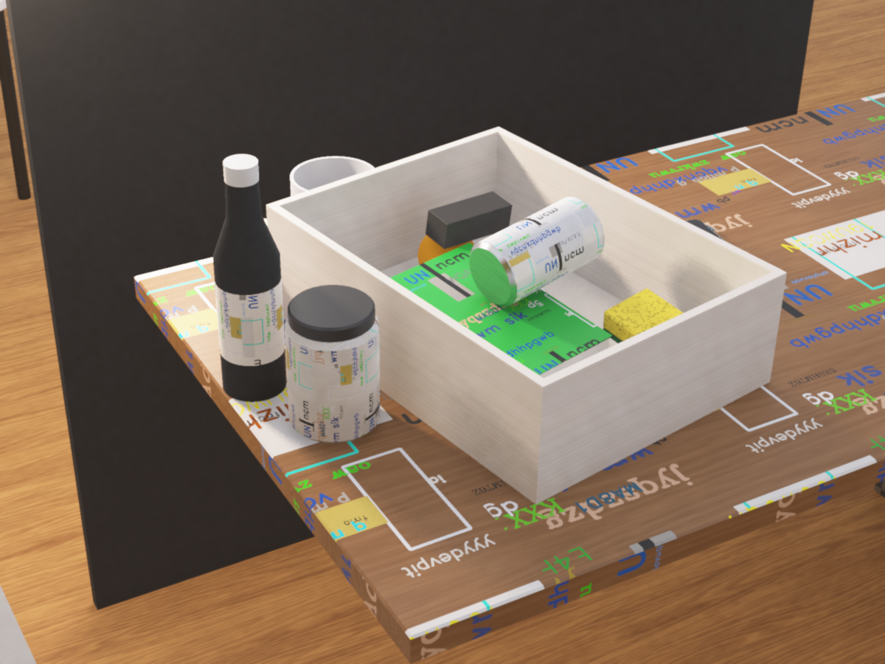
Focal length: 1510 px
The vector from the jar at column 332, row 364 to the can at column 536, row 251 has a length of 24 centimeters.
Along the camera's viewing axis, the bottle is 134 centimeters out.
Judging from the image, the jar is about 14 centimeters long.
